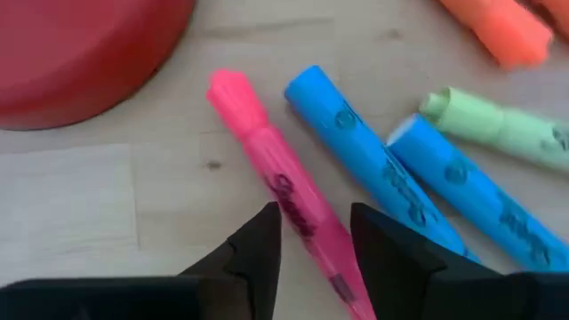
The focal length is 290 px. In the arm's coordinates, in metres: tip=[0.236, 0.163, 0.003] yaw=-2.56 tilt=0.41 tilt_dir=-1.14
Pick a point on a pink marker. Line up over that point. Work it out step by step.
Pink marker: at (280, 190)
Where the gripper would land: (313, 213)
Error right in the image ≈ -0.013 m
Error up in the image ≈ 0.008 m
Image right, in the arm's axes = (cos(yaw), sin(yaw)) = (cos(-2.56), sin(-2.56)) = (-0.836, -0.549)
Image up, in the arm's axes = (-sin(yaw), cos(yaw)) = (0.549, -0.836)
Move = error right * image right + error up * image up = -0.013 * (-0.836, -0.549) + 0.008 * (0.549, -0.836) = (0.015, 0.000) m
Goal = tip + move = (0.236, 0.163) + (0.015, 0.000) = (0.251, 0.163) m
Distance to move = sqrt(0.015^2 + 0.000^2) = 0.015 m
Lined up before the move (within 0.02 m)? 0.015 < 0.02, so yes
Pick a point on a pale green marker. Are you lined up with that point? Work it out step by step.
Pale green marker: at (498, 125)
Where the gripper would land: (313, 213)
Error right in the image ≈ 0.078 m
Error up in the image ≈ 0.035 m
Image right, in the arm's axes = (cos(yaw), sin(yaw)) = (cos(-2.56), sin(-2.56)) = (-0.836, -0.549)
Image up, in the arm's axes = (-sin(yaw), cos(yaw)) = (0.549, -0.836)
Move = error right * image right + error up * image up = 0.078 * (-0.836, -0.549) + 0.035 * (0.549, -0.836) = (-0.046, -0.072) m
Goal = tip + move = (0.236, 0.163) + (-0.046, -0.072) = (0.190, 0.091) m
Distance to move = sqrt((-0.046)^2 + (-0.072)^2) = 0.085 m
Lined up (within 0.02 m)? 0.085 >= 0.02, so no
